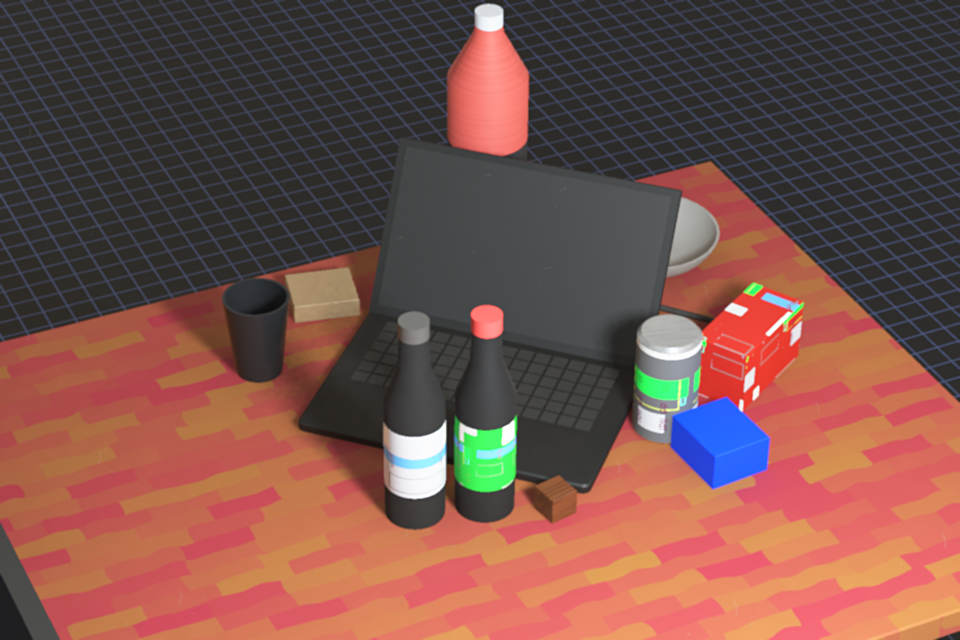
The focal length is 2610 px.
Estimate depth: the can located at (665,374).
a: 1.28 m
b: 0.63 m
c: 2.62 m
c: 2.62 m
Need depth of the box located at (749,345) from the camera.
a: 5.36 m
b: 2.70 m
b: 2.70 m
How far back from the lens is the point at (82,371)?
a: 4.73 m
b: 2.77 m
b: 2.77 m
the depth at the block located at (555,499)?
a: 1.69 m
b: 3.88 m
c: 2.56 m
c: 2.56 m
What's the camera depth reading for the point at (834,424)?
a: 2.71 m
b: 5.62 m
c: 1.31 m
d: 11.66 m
a: 2.71 m
